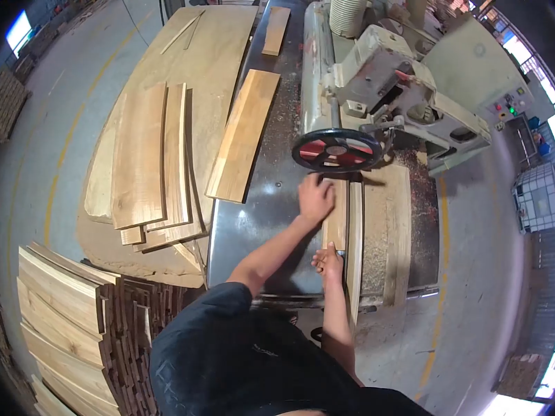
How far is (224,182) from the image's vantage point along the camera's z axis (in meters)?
0.615

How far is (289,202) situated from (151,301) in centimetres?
63.9

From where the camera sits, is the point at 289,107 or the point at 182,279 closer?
the point at 182,279

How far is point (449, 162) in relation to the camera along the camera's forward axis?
0.797 meters

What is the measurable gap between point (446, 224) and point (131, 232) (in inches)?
104.63

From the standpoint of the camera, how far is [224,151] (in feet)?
2.070

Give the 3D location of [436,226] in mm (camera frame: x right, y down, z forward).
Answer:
(678, 81, 729)

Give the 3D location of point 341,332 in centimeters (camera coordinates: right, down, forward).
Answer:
(15.0, 30.0, 43.4)

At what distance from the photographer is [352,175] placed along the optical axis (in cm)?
67.5

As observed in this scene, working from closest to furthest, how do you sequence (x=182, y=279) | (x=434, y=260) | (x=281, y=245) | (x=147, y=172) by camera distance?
(x=281, y=245) < (x=147, y=172) < (x=182, y=279) < (x=434, y=260)

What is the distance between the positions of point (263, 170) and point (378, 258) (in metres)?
0.484

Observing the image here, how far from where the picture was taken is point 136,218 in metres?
0.513

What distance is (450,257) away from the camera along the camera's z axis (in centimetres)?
179.5

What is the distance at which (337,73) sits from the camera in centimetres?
49.0

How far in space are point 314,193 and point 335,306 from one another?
317 mm

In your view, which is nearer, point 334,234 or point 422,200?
point 334,234

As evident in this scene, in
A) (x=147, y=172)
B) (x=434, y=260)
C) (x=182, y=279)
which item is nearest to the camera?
(x=147, y=172)

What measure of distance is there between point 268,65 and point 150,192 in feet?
2.184

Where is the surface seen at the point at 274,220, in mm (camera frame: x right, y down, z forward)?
(-8, 37, 642)

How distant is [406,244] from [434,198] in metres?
0.288

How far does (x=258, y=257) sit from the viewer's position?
440mm

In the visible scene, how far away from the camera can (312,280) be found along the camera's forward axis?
24.19 inches

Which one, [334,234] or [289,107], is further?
[289,107]
